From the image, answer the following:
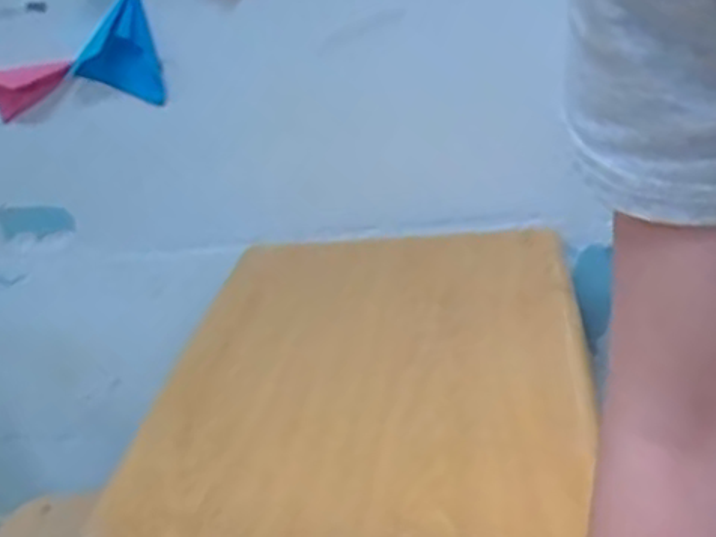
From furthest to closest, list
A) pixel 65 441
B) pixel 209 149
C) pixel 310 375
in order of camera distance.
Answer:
pixel 65 441, pixel 209 149, pixel 310 375

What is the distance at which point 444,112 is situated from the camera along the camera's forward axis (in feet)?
4.010

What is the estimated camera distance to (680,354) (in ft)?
0.961

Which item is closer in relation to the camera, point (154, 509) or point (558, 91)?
point (154, 509)

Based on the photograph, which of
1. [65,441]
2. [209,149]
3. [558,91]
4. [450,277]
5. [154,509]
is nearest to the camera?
[154,509]

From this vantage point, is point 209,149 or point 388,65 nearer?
point 388,65

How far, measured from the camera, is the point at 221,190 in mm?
1364

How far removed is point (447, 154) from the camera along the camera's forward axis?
4.105 ft

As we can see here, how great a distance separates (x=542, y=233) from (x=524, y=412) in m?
0.438

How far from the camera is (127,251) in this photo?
1401mm

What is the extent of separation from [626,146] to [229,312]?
789 mm

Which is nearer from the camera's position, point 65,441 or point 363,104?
point 363,104

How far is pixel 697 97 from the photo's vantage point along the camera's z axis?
0.812 feet

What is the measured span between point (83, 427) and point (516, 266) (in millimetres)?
818

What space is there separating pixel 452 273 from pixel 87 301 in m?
0.664

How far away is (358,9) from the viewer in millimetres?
1133

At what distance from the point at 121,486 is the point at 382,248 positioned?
532mm

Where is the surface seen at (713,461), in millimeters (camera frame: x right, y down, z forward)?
(124, 67, 305)

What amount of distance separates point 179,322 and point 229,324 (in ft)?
1.770

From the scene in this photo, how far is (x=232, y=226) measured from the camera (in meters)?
1.406

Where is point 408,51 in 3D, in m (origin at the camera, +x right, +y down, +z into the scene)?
(0.067, -0.290, 1.159)

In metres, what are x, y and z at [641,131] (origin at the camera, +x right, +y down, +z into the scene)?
(0.086, -0.042, 0.265)

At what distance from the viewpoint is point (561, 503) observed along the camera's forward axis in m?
0.634
